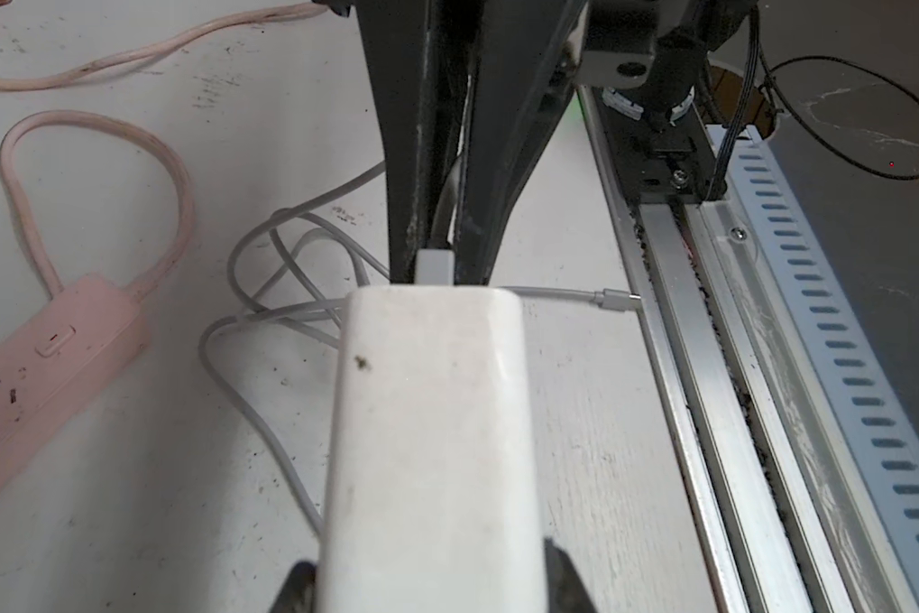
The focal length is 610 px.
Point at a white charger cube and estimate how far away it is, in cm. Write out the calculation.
Position in the image: (432, 604)
Edge pixels: (326, 504), (539, 513)
Apparent size = sqrt((539 - 326)**2 + (513 - 504)**2) = 213 px
True size ~ 2.8 cm
Depth = focal length * true size / apparent size = 610 * 2.8 / 213 = 8.0 cm
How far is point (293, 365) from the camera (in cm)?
33.6
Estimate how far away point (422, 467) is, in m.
0.082
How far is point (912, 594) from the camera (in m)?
0.279
